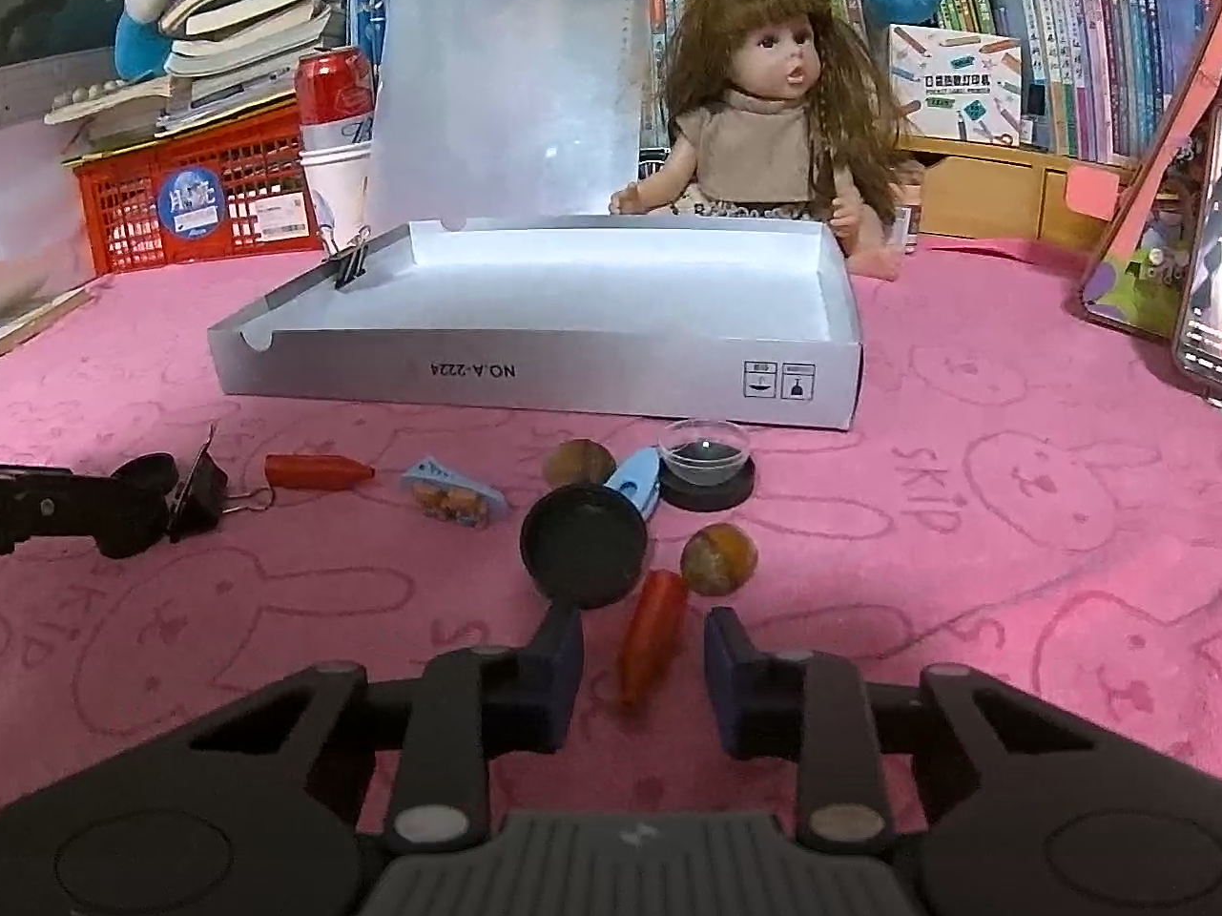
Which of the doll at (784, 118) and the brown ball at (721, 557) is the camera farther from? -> doll
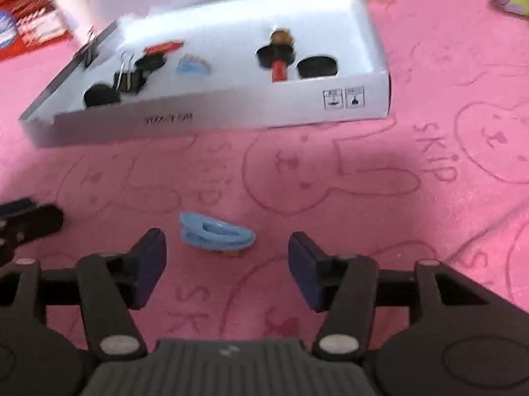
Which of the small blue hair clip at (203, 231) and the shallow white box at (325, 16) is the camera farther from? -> shallow white box
